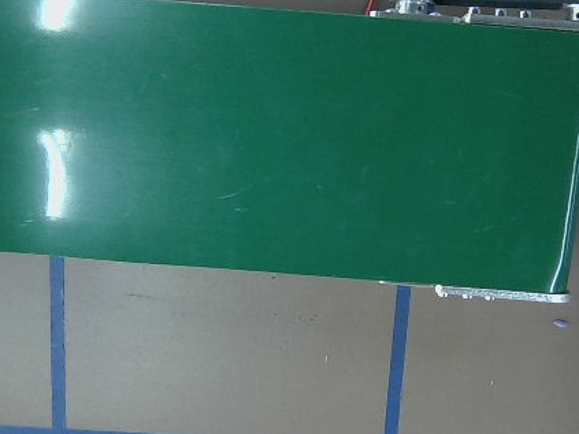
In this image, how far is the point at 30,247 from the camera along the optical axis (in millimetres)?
382

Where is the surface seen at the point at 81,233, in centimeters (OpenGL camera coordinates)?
(-12.1, -1.0, -37.9)

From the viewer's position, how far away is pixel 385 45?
34.5cm

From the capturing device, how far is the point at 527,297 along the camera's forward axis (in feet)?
1.19

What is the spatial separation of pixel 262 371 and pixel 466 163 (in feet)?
0.70

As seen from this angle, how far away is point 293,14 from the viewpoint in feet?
1.14

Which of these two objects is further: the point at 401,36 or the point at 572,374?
the point at 572,374

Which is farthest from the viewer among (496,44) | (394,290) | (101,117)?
(394,290)

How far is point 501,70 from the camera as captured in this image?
34.3 centimetres

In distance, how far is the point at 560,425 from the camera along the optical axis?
451 mm

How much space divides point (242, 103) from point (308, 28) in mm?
55

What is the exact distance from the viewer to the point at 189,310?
0.46m

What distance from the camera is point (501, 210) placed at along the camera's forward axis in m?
0.36

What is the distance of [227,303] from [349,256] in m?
0.12

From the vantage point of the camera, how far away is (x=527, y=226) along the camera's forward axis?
14.08 inches

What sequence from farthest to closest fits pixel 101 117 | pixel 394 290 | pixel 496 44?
pixel 394 290
pixel 101 117
pixel 496 44

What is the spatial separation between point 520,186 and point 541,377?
169 millimetres

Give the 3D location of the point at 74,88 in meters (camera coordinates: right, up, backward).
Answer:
(-0.120, 0.072, -0.366)

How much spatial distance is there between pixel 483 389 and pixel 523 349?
4.1 centimetres

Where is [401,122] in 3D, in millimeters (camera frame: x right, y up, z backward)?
(63, 53, -353)

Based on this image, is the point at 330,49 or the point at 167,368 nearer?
the point at 330,49

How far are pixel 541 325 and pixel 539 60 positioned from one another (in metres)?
0.20

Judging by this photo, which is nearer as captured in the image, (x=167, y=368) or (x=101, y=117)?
(x=101, y=117)
